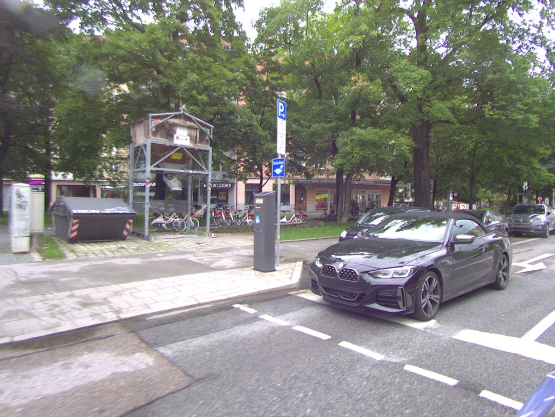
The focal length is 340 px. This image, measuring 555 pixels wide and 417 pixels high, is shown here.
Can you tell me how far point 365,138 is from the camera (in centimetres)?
1589

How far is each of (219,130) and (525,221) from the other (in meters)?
16.0

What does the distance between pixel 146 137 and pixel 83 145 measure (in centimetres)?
674

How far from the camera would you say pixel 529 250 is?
38.9ft

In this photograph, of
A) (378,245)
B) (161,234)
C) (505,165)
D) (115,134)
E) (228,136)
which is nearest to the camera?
(378,245)

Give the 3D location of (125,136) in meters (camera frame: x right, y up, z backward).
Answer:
(-6.39, 2.90, -14.55)

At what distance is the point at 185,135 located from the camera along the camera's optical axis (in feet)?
41.1

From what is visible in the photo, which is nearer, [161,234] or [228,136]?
[161,234]

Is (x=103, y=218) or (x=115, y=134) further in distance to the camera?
(x=115, y=134)

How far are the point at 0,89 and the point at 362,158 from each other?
16.5m

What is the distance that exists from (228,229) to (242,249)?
5.12 m

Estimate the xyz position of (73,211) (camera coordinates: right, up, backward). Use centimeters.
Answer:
(-578, -7, -984)

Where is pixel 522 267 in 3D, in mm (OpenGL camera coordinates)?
(6169, -1422, -8597)

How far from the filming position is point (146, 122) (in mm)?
11845

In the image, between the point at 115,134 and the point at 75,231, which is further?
the point at 115,134

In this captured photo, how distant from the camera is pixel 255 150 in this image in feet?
53.4

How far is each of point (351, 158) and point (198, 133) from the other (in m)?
7.47

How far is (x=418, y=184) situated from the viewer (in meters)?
21.5

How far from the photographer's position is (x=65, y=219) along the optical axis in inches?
413

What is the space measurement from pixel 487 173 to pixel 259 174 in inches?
958

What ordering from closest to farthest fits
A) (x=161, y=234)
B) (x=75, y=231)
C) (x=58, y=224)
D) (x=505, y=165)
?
(x=75, y=231) < (x=58, y=224) < (x=161, y=234) < (x=505, y=165)

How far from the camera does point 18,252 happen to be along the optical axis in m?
8.38

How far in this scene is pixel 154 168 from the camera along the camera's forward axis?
1181cm
